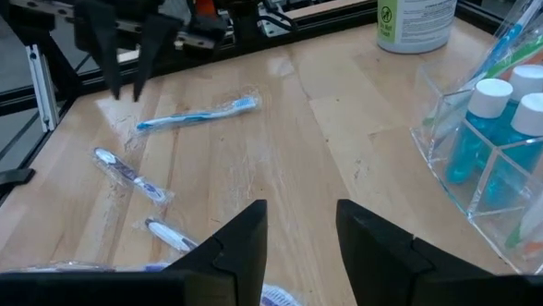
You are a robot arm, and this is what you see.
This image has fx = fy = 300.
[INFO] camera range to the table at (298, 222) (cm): 27.4
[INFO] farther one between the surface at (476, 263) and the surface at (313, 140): surface at (313, 140)
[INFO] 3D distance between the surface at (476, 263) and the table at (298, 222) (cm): 14.0
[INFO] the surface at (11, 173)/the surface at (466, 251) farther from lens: surface at (11, 173)
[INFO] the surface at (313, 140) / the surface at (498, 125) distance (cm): 18.2
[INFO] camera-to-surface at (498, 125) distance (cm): 21.3
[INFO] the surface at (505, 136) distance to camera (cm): 20.7
